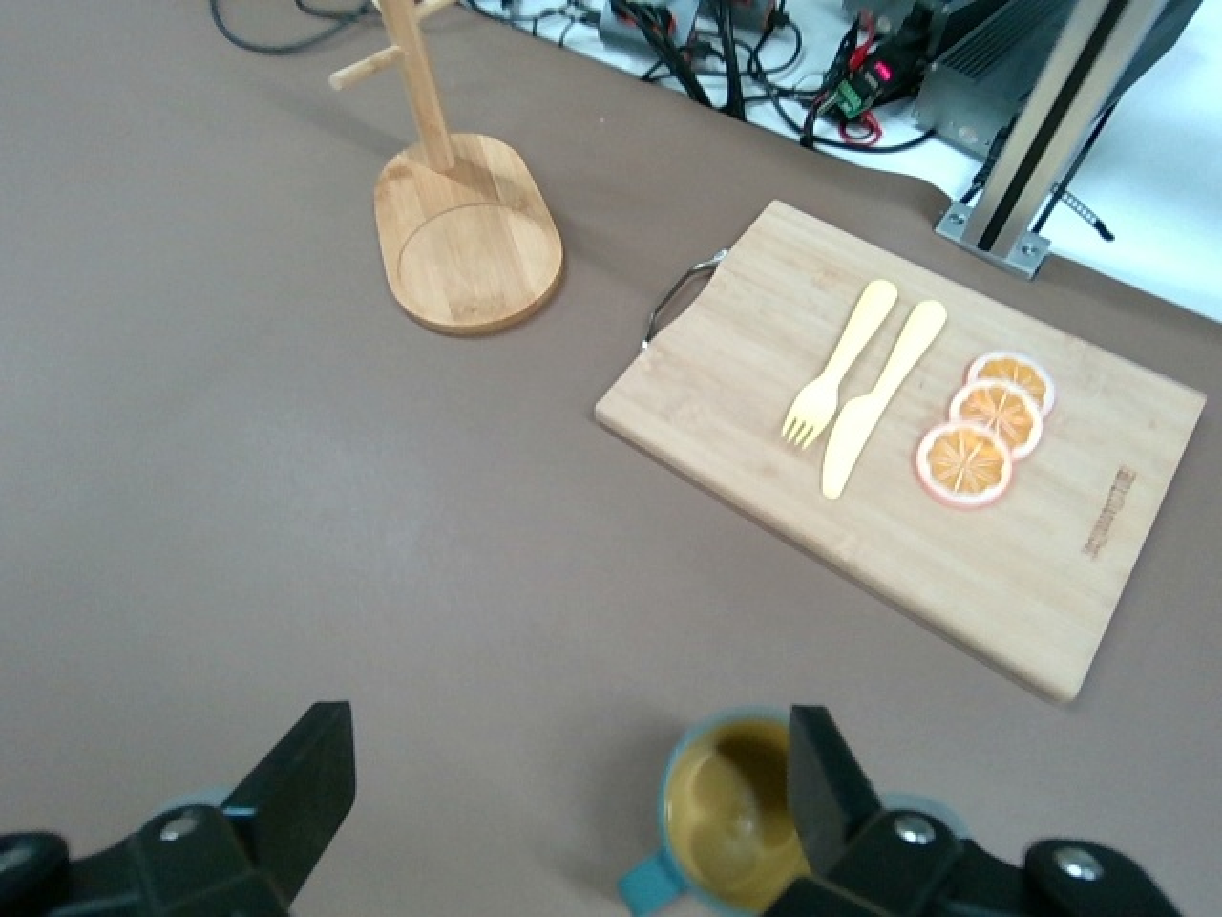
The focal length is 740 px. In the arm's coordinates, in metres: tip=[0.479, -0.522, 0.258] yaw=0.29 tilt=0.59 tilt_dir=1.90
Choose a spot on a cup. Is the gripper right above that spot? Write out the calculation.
Cup: pixel (732, 849)
Spot straight below the gripper: (615, 818)
Offset right in the image ≈ 0.053 m
Offset up in the image ≈ -0.018 m
Image right, in the arm's axes = (cos(yaw), sin(yaw)) = (cos(0.29), sin(0.29)) = (0.958, 0.286)
Image up, in the arm's axes = (-sin(yaw), cos(yaw)) = (-0.286, 0.958)
Move = offset right × image right + offset up × image up = 0.053 × (0.958, 0.286) + (-0.018) × (-0.286, 0.958) = (0.056, -0.002) m
Target = tip + move = (0.479, -0.522) + (0.056, -0.002) = (0.535, -0.524) m
Distance to move = √(0.056² + (-0.002)²) = 0.056 m
Lined up (within 0.02 m)? 0.056 ≥ 0.02, so no
